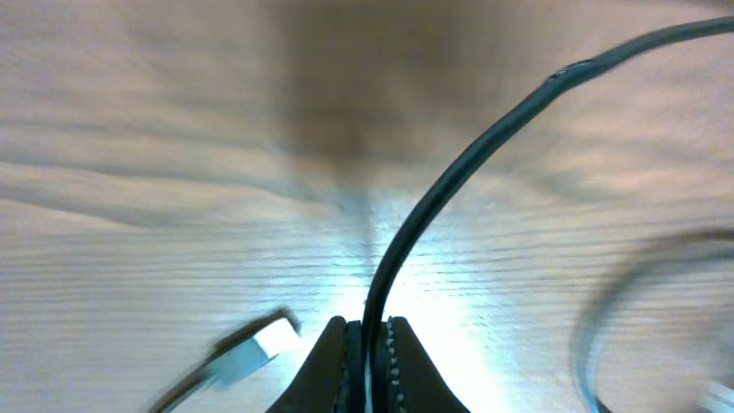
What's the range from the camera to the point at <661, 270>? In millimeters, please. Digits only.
155
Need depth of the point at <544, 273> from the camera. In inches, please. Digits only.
6.1
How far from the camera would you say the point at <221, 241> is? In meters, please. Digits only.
0.151
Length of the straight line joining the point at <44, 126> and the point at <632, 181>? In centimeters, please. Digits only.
23.1
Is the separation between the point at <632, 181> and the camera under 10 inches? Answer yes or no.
yes
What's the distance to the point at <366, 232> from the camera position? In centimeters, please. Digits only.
15.1
